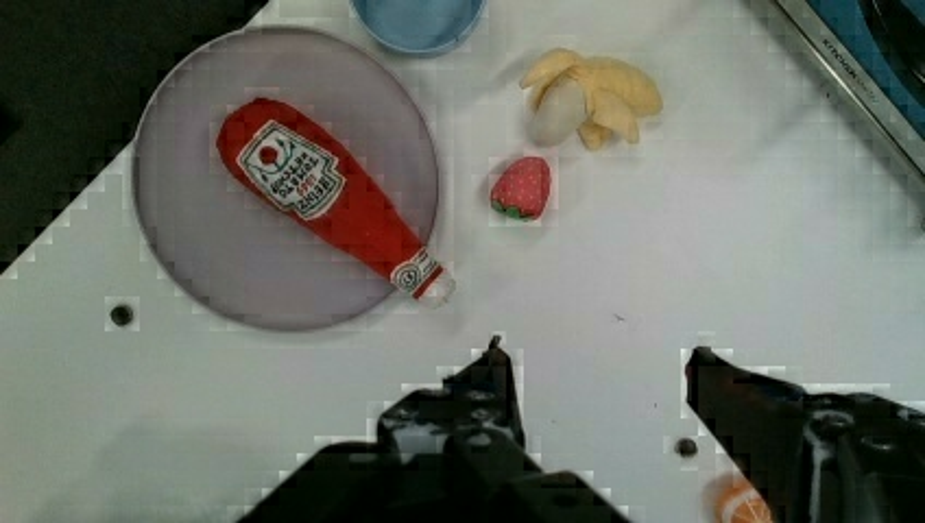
Q1. In standard pixel coordinates, does the strawberry at (522, 188) have a larger x-coordinate than the red ketchup at (317, 190)?
[A] yes
[B] no
A1. [A]

Q2. If the wrist camera were aimed at the red ketchup at (317, 190), which way should it pan to aim at the peeled banana at (594, 99), right or left?
[A] right
[B] left
A2. [A]

Q3. If this photo were printed across a two-page spread, which page would the pale mauve plate at (206, 251) be on, left or right?
[A] left
[B] right
A3. [A]

